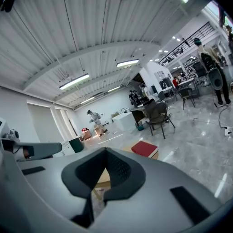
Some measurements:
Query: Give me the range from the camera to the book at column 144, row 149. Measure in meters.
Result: 0.71
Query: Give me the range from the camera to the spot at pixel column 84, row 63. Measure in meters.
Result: 1.85
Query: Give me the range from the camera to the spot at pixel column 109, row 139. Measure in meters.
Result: 2.76
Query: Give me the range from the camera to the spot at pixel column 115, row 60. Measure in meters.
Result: 2.50
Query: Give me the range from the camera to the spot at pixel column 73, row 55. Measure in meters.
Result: 1.22
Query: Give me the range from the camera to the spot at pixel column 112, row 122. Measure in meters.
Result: 4.98
